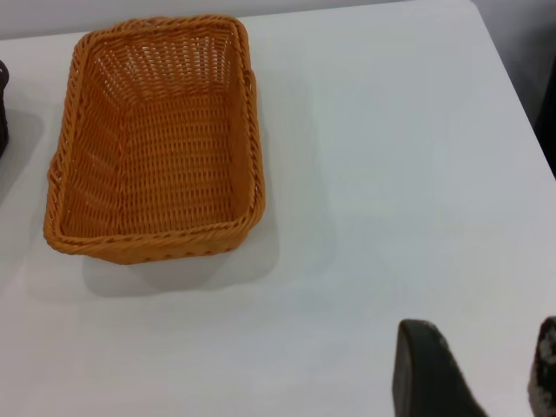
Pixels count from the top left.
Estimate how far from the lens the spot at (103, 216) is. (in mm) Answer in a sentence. The z-distance from the camera to the spot at (103, 216) is 540 mm.
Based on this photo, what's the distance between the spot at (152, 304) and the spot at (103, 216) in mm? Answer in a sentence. The vector from the spot at (152, 304) to the spot at (103, 216) has a length of 107 mm.
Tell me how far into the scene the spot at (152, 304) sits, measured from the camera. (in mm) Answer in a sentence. The distance between the lens and the spot at (152, 304) is 504 mm.
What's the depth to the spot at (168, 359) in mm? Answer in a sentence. From the lens, the spot at (168, 359) is about 475 mm away.
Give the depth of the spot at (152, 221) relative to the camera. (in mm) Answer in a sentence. The spot at (152, 221) sits 551 mm from the camera.
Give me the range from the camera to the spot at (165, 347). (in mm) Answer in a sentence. Along the camera's viewing axis, the spot at (165, 347) is 481 mm out.
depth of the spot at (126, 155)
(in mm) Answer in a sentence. The spot at (126, 155) has a depth from the camera of 601 mm.
